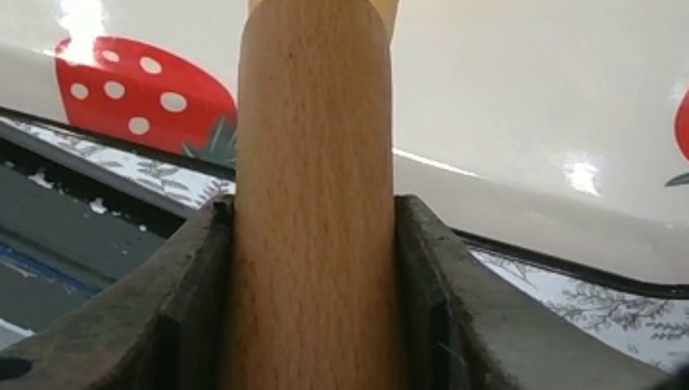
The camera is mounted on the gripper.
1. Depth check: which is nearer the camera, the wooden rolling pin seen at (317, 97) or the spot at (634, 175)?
The wooden rolling pin seen at (317, 97)
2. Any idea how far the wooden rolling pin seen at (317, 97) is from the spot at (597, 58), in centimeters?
13.7 centimeters
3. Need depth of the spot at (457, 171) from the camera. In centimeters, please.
29.0 centimeters
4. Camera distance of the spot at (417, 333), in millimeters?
86 millimeters
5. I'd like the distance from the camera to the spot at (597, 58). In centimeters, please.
24.4 centimeters
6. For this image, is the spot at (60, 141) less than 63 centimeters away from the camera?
Yep
